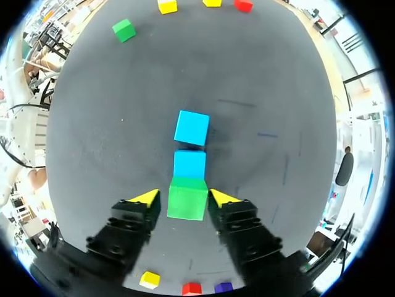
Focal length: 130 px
Distance of the green cube at pixel x=186, y=198 from the lens? Answer: 9.6 cm
Please estimate how far the spot at pixel x=124, y=196 lies from the green cube at pixel x=186, y=198. Answer: 11.0 cm
How far apart, point to point, are the spot at pixel x=246, y=189 and the spot at pixel x=121, y=173? Answer: 16.8 cm
Is the spot at pixel x=136, y=155 nearer than 27 cm to the camera or not? (Y/N) Answer: Y
